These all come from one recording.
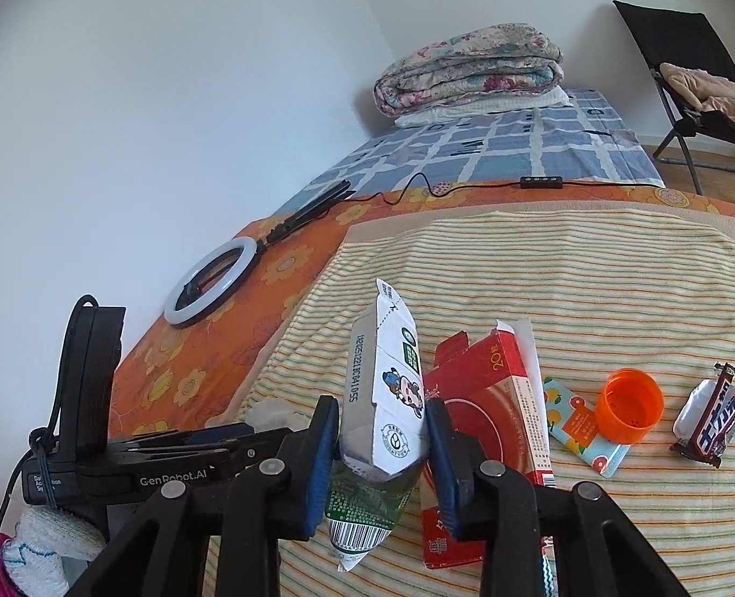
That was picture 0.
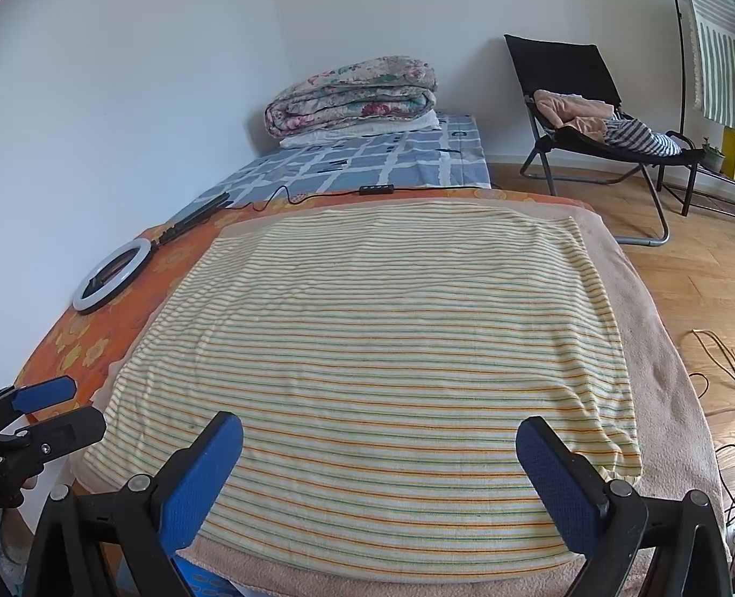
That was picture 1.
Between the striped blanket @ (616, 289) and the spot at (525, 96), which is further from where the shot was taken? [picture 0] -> The spot at (525, 96).
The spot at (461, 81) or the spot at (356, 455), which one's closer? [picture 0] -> The spot at (356, 455).
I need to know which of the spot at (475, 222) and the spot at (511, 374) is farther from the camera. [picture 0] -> The spot at (475, 222).
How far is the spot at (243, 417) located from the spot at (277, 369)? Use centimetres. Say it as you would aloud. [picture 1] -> Six centimetres.
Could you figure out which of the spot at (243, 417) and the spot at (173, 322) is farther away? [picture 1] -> The spot at (173, 322).
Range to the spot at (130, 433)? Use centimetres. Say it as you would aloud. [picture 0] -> Thirty-nine centimetres.
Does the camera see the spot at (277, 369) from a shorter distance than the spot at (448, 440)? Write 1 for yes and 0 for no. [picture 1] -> 0
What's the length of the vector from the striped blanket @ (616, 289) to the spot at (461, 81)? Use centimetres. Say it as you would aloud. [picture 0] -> One hundred nine centimetres.
